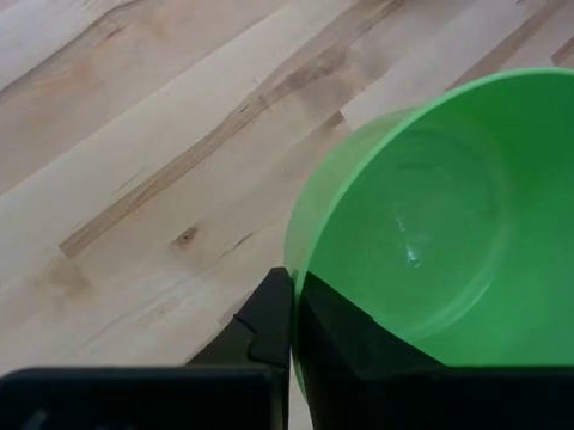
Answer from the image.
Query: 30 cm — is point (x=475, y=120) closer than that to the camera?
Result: Yes
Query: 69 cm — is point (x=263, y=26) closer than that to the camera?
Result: Yes
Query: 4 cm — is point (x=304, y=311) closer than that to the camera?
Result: No
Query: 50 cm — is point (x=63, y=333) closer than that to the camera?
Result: Yes
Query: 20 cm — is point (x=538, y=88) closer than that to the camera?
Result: Yes
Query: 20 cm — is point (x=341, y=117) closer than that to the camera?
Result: No
